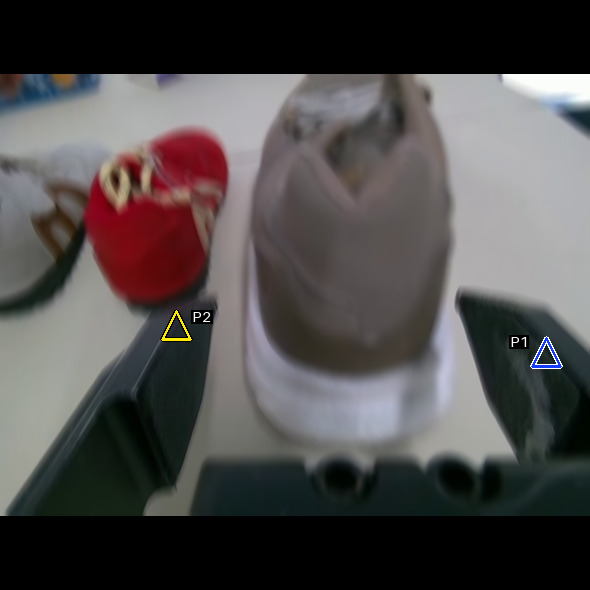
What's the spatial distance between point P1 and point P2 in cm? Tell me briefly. 7.3 cm
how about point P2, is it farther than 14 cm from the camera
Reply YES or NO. NO
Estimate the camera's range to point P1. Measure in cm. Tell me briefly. 6.6 cm, roughly.
